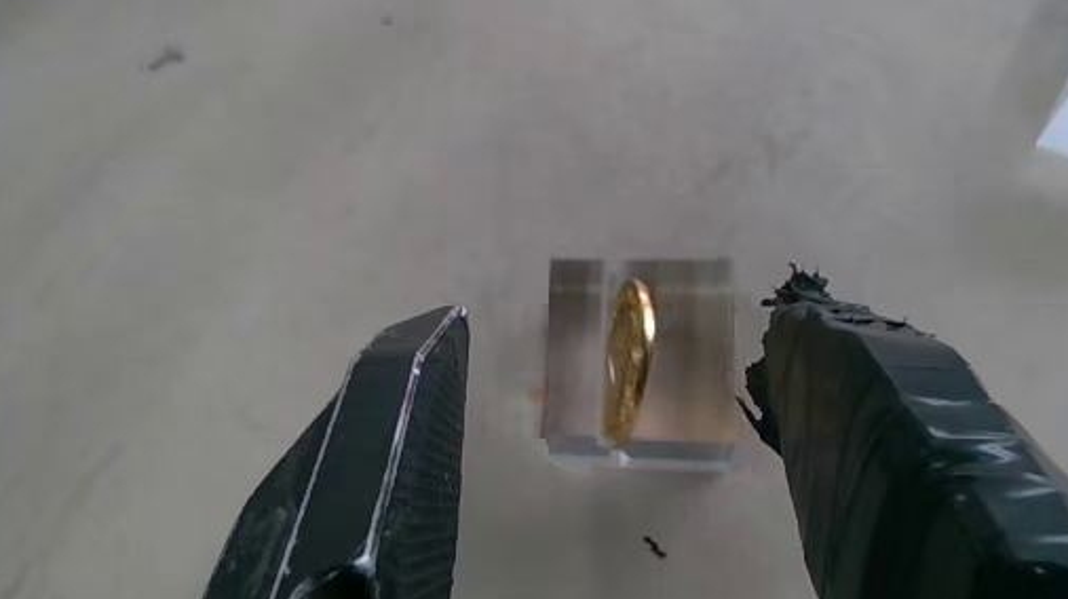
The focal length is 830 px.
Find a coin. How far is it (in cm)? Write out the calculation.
Position in the image: (627, 355)
Opposite edges: (619, 446), (638, 278)
Apparent size = sqrt((638 - 619)^2 + (446 - 278)^2) = 169 px
Physical size ≈ 2.5 cm
Distance = focal length * physical size / apparent size = 830 * 2.5 / 169 = 12.3 cm
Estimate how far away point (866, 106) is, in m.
0.153
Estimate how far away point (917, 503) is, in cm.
6.6
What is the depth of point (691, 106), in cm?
15.7
